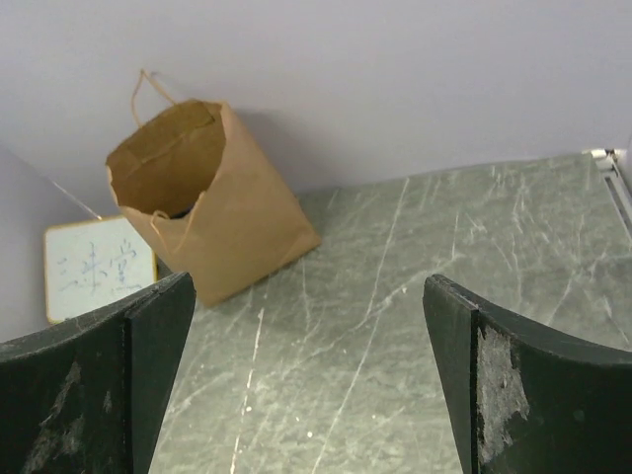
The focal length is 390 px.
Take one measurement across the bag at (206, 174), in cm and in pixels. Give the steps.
Actual size ≈ 21.7 cm
Endpoints: (133, 227), (254, 141)
Apparent size = sqrt((254 - 133)^2 + (227 - 141)^2) = 148 px
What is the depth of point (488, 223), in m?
0.673
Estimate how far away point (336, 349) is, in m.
0.628
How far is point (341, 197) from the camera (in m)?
0.820
